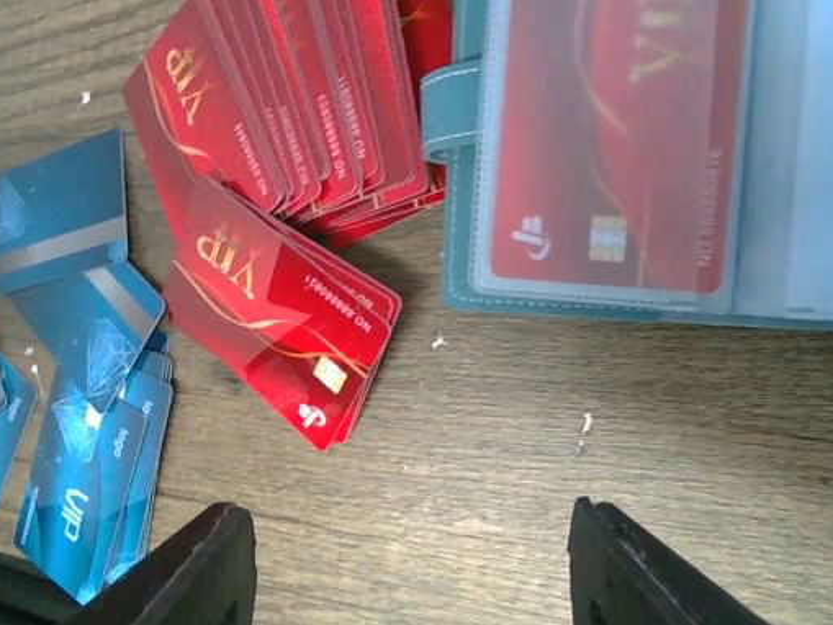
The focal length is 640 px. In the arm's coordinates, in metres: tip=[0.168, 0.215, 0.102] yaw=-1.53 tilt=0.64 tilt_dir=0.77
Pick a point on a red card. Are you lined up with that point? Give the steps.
Red card: pixel (246, 295)
Where the gripper would land if it went straight down: (557, 446)
Error right in the picture ≈ -0.098 m
Error up in the picture ≈ 0.042 m
Picture right, in the arm's axes = (cos(yaw), sin(yaw)) = (cos(-1.53), sin(-1.53)) = (0.041, -0.999)
Picture up, in the arm's axes = (-sin(yaw), cos(yaw)) = (0.999, 0.041)
Move = error right × picture right + error up × picture up = -0.098 × (0.041, -0.999) + 0.042 × (0.999, 0.041) = (0.038, 0.100) m
New position = tip + move = (0.168, 0.215) + (0.038, 0.100) = (0.206, 0.315) m
Distance to move = √(0.038² + 0.100²) = 0.107 m
Lined up (within 0.02 m)? 0.107 ≥ 0.02, so no
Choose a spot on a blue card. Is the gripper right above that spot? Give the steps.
Blue card: pixel (56, 206)
Where the gripper would land if it went straight down: (557, 446)
Error right in the picture ≈ -0.204 m
Error up in the picture ≈ 0.081 m
Picture right, in the arm's axes = (cos(yaw), sin(yaw)) = (cos(-1.53), sin(-1.53)) = (0.041, -0.999)
Picture up, in the arm's axes = (-sin(yaw), cos(yaw)) = (0.999, 0.041)
Move = error right × picture right + error up × picture up = -0.204 × (0.041, -0.999) + 0.081 × (0.999, 0.041) = (0.073, 0.207) m
New position = tip + move = (0.168, 0.215) + (0.073, 0.207) = (0.241, 0.422) m
Distance to move = √(0.073² + 0.207²) = 0.219 m
Lined up (within 0.02 m)? 0.219 ≥ 0.02, so no
